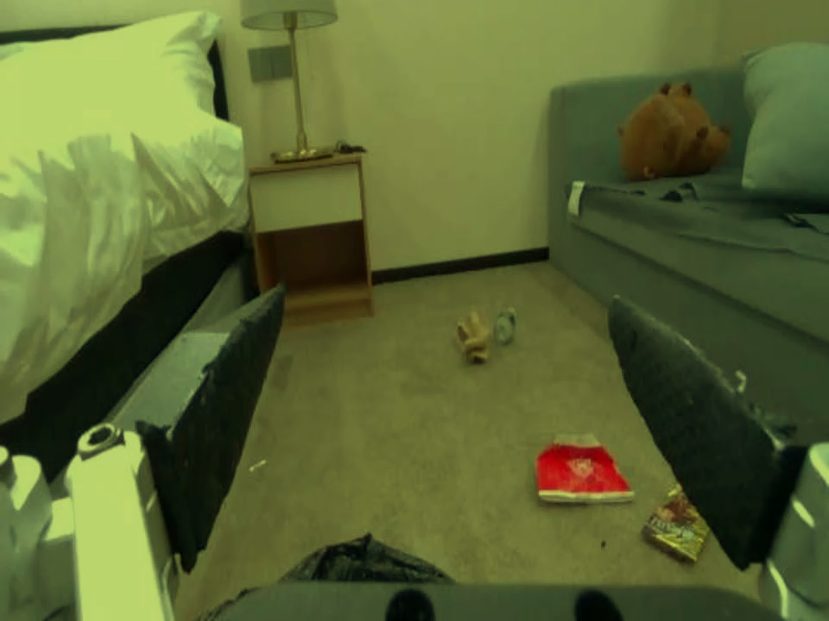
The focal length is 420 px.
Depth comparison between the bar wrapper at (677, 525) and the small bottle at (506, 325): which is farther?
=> the small bottle
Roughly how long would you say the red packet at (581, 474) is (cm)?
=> 16 cm
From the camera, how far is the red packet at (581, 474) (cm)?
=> 77 cm
